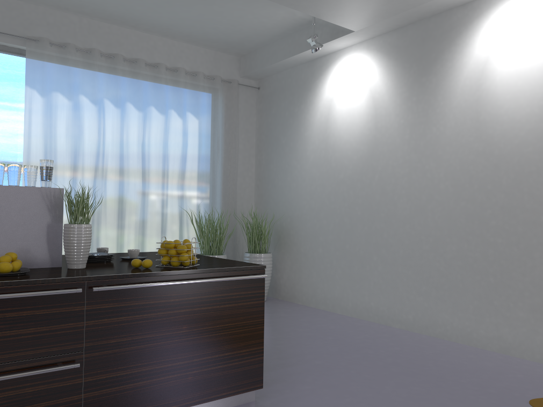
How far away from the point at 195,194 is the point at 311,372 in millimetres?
3507

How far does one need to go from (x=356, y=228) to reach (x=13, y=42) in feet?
14.3

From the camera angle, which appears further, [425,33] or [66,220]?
[66,220]

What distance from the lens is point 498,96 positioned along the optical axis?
4.23m

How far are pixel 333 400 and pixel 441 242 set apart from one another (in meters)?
2.23

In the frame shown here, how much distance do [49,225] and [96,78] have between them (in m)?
3.53

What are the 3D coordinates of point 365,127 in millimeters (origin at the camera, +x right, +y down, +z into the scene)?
(1078, -872, 5464)

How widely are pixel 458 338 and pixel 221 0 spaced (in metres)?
4.24

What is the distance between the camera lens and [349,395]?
10.2ft

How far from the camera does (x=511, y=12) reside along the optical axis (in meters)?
4.16

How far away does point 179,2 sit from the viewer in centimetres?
527

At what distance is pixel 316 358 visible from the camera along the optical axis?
12.8 ft

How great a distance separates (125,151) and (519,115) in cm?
437

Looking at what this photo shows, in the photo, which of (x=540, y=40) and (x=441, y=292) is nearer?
(x=540, y=40)

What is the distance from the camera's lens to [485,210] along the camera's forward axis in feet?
14.1

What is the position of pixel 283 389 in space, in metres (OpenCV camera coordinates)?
(0.08, 1.25, 3.20)

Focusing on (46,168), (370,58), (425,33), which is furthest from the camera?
(370,58)

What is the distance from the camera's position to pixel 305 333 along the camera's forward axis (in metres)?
4.74

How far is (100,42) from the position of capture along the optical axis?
19.1ft

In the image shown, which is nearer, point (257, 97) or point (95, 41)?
point (95, 41)

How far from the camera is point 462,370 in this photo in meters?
3.67

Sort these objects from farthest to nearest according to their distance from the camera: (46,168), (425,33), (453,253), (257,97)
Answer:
(257,97) > (425,33) > (453,253) > (46,168)

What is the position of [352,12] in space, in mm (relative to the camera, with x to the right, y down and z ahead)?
(802, -1901, 4742)
